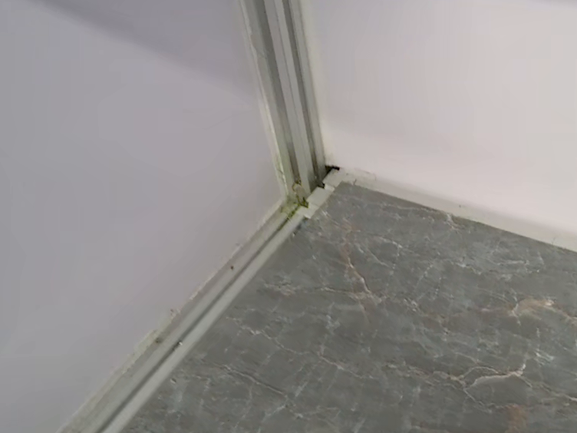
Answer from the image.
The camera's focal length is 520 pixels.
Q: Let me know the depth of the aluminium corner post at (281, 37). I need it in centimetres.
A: 46.4 cm.
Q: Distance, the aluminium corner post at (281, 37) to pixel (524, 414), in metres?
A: 0.337 m.
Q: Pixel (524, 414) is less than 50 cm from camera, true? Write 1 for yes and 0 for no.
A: 1
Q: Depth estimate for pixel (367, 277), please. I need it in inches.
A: 15.8 in.
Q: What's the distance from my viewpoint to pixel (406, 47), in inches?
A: 16.7 in.
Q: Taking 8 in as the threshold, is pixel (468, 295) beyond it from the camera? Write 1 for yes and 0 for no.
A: 1
